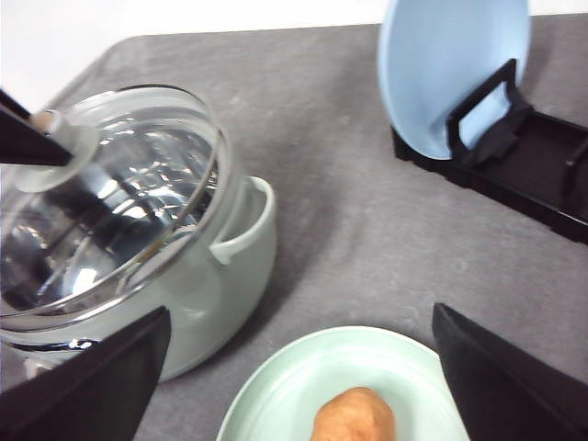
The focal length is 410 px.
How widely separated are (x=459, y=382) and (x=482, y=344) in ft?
0.052

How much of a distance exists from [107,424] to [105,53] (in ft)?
3.274

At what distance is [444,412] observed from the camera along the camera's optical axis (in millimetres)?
300

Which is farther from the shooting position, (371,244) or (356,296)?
(371,244)

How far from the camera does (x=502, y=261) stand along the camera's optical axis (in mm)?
367

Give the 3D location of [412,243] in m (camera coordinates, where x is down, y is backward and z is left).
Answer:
(0.024, -0.402, -0.107)

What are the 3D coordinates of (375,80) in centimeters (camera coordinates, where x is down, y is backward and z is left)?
(-19.6, -58.7, -10.3)

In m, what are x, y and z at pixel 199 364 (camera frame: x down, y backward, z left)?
(0.133, -0.382, 0.094)

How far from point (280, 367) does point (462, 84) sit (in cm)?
33.3

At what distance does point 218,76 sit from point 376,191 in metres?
0.403

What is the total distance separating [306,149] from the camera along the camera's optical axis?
1.749 ft

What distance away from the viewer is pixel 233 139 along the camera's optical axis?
0.587 metres

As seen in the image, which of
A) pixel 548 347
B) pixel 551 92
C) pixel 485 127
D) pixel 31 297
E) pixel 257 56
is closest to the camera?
pixel 548 347

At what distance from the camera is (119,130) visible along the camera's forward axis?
415 millimetres

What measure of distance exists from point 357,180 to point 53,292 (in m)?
0.331

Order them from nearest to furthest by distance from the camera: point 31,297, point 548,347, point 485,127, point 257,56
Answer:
point 548,347, point 31,297, point 485,127, point 257,56

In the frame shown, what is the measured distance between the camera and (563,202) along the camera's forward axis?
375 millimetres

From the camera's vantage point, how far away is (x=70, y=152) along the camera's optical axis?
11.94 inches

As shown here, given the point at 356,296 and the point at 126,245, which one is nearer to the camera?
the point at 356,296

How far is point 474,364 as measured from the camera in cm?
10.1

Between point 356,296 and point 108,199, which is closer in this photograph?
point 356,296

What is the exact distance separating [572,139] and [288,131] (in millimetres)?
327

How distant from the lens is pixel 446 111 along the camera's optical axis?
431mm
